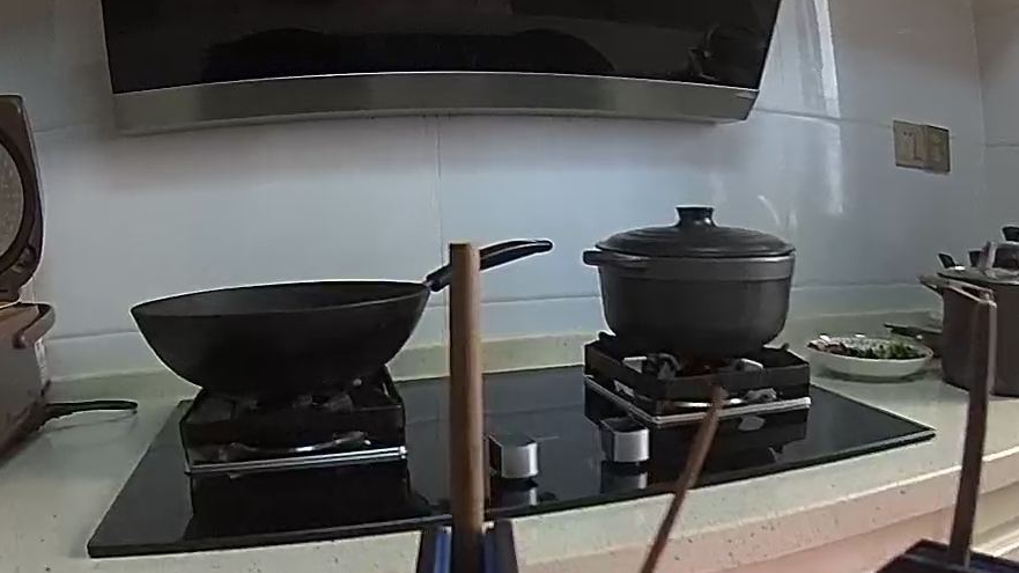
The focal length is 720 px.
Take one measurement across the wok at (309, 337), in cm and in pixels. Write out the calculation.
Real size ≈ 25.0 cm
Edges: (156, 353), (415, 326)
Size in pixels = √((415 − 156)² + (353 − 326)²) = 260 px
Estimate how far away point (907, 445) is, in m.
0.623
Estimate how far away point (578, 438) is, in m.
0.703
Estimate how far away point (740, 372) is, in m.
0.743
